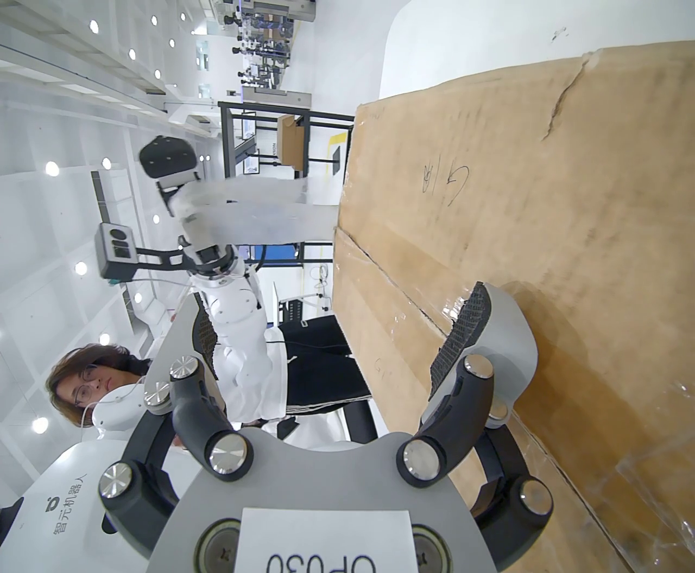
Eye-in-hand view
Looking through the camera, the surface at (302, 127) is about 1196 millimetres away.
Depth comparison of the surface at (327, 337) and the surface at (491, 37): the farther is the surface at (327, 337).
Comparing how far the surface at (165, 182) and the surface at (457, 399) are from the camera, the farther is the surface at (165, 182).
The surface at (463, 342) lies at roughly 91 millimetres from the camera.
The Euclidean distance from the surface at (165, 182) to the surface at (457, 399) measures 343 millimetres.
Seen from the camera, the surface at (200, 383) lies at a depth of 76 millimetres.
